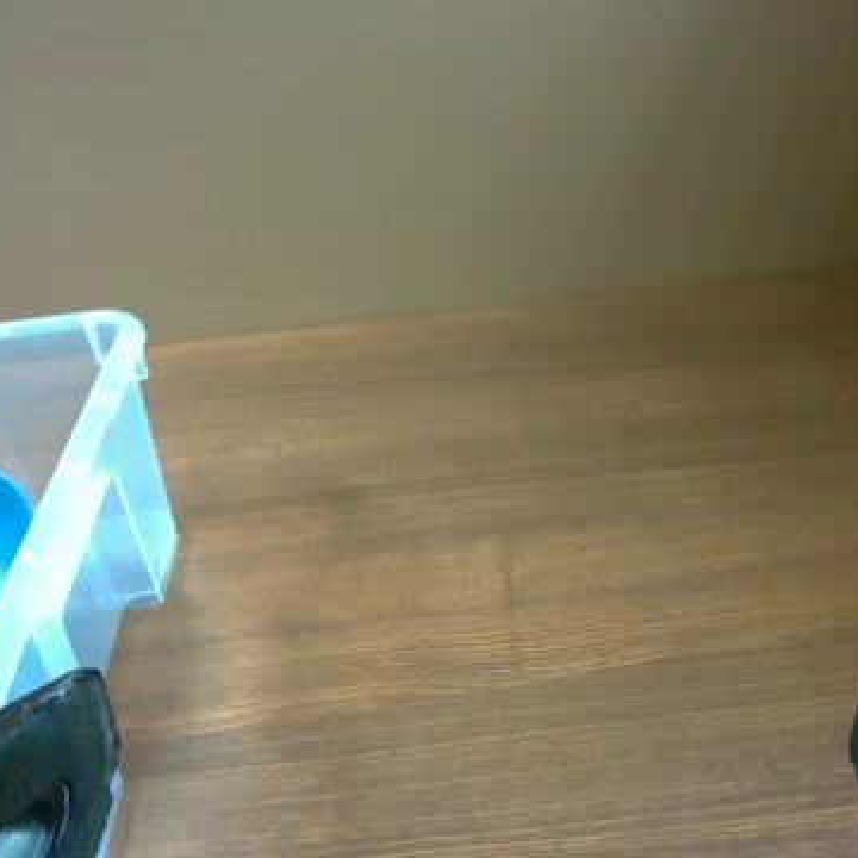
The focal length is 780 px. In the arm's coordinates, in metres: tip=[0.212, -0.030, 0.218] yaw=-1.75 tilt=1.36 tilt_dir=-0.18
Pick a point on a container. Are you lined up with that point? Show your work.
Container: at (3, 396)
Going straight down, the gripper lands: below the image
Error right in the image ≈ -0.276 m
Error up in the image ≈ 0.287 m
Image right, in the arm's axes = (cos(yaw), sin(yaw)) = (cos(-1.75), sin(-1.75)) = (-0.178, -0.984)
Image up, in the arm's axes = (-sin(yaw), cos(yaw)) = (0.984, -0.178)
Move = error right × image right + error up × image up = -0.276 × (-0.178, -0.984) + 0.287 × (0.984, -0.178) = (0.332, 0.220) m
New position = tip + move = (0.212, -0.030) + (0.332, 0.220) = (0.544, 0.190) m
Distance to move = √(0.332² + 0.220²) = 0.398 m
Lined up (within 0.02 m)? 0.398 ≥ 0.02, so no
